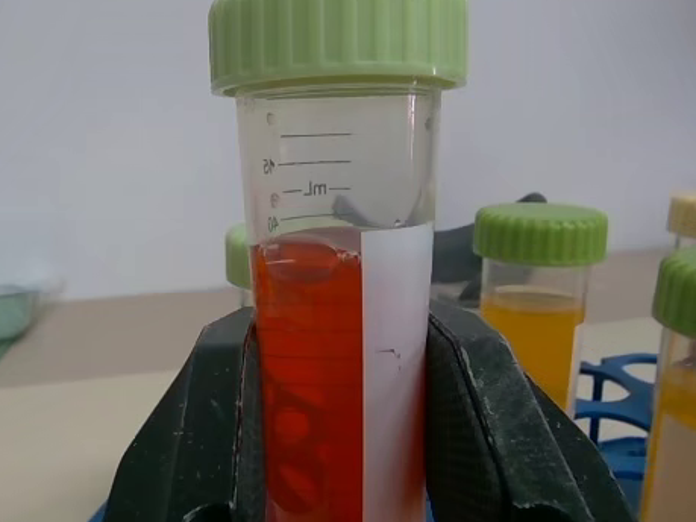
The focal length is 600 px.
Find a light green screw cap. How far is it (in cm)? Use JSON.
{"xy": [319, 25], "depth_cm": 6.8}
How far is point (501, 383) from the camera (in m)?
0.068
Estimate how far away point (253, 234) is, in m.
0.084
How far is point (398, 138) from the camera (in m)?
0.075
